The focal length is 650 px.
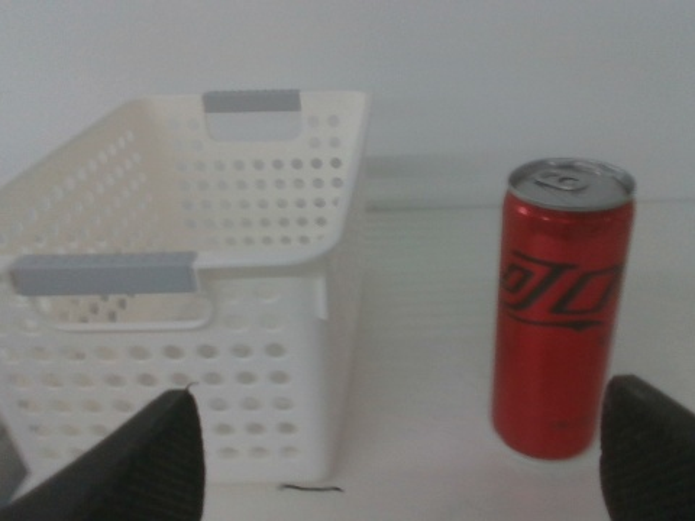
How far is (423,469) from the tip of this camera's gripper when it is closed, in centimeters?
24.0

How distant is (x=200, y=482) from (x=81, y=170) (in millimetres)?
332

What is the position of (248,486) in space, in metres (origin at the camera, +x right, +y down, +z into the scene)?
(-0.051, 0.116, 0.340)

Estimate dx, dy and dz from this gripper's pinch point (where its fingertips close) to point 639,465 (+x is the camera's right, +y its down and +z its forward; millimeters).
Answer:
(35, 1, -19)

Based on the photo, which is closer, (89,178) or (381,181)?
(89,178)

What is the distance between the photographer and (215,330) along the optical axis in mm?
267

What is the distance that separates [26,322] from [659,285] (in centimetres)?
42.6

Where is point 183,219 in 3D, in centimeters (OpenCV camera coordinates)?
(-13.1, -3.3, 53.2)

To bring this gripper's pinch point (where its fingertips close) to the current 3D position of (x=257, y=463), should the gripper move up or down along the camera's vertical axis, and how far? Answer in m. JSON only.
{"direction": "down", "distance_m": 0.065}

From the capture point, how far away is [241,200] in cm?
52.6

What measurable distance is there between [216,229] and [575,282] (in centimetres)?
33.5

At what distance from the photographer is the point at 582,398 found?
1.029 ft

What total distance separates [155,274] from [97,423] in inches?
3.85

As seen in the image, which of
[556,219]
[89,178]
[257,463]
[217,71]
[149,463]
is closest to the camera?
[149,463]

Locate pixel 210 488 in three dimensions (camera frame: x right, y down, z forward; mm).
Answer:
(-70, 118, 343)

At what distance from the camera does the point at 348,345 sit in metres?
0.39

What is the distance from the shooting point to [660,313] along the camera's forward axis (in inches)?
17.95

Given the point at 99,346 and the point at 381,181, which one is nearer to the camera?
the point at 99,346

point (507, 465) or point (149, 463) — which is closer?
point (149, 463)

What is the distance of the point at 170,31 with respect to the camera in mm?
574

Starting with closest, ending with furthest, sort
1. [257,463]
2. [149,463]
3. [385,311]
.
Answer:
[149,463] → [257,463] → [385,311]

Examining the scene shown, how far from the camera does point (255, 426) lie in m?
0.30

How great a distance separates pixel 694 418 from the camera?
0.10 metres

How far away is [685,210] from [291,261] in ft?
1.63

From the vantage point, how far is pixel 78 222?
40.2 centimetres

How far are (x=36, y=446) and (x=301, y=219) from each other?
26.9 cm

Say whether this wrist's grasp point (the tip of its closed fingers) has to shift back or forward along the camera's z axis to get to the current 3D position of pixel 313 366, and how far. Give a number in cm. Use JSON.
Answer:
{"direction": "forward", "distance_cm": 16.2}
